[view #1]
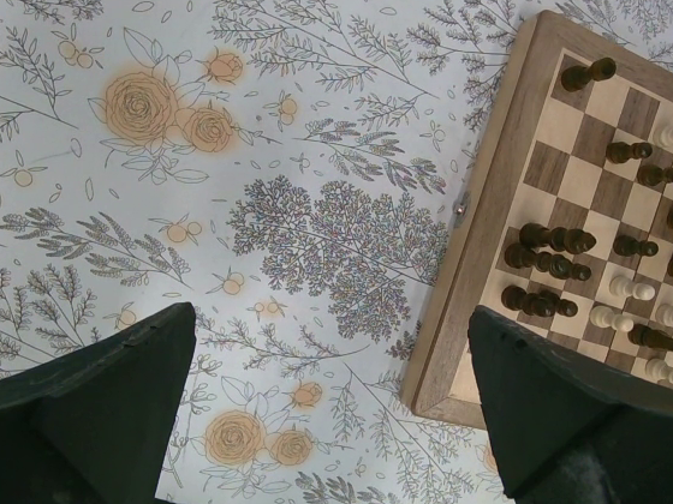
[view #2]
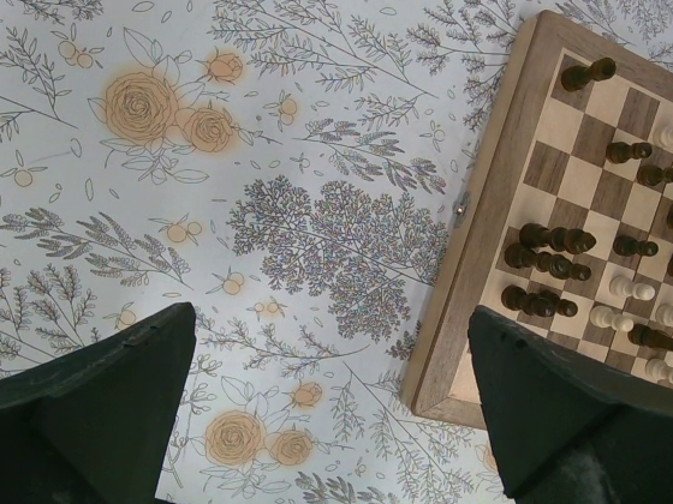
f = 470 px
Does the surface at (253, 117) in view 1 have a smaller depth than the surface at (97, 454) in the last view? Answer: No
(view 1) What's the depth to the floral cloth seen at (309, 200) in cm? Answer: 30.8
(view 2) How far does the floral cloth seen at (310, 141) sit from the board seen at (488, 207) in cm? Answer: 12.7
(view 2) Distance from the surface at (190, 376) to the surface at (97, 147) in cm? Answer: 15.2
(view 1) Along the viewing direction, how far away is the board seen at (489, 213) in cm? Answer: 31.6
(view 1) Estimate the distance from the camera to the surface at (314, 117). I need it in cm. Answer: 30.3
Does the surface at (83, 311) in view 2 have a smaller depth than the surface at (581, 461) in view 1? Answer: No
